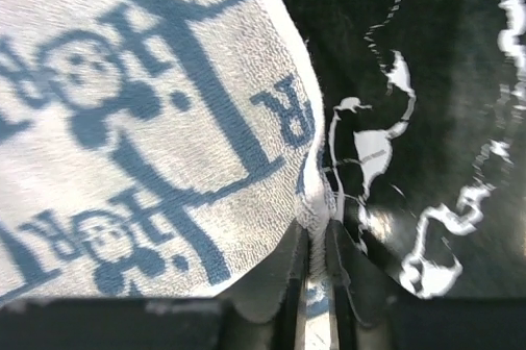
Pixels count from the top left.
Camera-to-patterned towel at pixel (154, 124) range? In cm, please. ~14.9 cm
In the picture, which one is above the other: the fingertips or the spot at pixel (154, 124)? the spot at pixel (154, 124)
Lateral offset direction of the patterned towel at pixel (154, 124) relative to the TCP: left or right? left
